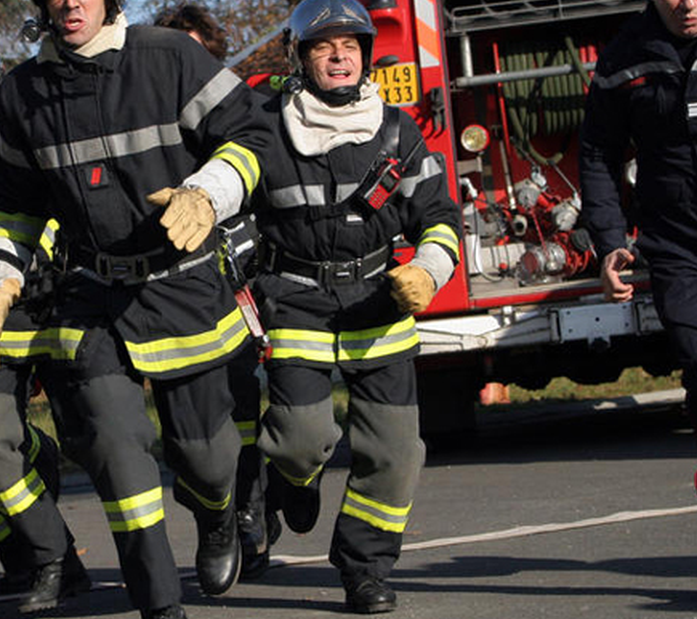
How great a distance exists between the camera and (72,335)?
480cm

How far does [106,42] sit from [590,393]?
8.85m

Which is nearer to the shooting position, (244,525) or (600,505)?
(244,525)

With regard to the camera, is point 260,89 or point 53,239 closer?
point 53,239

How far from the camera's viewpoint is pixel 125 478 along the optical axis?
468 cm

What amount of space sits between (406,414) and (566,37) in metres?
4.54

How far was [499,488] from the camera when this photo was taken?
8.11m

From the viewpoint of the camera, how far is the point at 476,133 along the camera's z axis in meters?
9.29

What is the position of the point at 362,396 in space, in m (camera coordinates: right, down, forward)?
(0.04, 0.27, 5.38)

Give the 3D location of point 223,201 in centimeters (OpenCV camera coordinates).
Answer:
(-33, -29, 463)

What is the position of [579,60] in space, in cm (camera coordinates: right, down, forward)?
(124, -133, 936)

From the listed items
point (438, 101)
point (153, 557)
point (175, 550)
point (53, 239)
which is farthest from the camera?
point (438, 101)

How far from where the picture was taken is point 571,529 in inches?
255

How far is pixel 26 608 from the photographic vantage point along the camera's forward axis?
19.2 feet

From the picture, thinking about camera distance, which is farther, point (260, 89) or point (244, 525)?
point (260, 89)

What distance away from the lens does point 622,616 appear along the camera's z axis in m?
4.85

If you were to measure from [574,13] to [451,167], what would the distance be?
1.06 m

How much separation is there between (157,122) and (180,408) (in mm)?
791

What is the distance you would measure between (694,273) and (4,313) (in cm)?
200

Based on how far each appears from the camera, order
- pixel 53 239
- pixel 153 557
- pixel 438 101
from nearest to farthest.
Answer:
pixel 153 557, pixel 53 239, pixel 438 101

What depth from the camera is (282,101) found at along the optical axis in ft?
18.2

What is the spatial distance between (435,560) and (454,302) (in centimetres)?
290

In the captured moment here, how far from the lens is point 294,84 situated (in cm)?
555
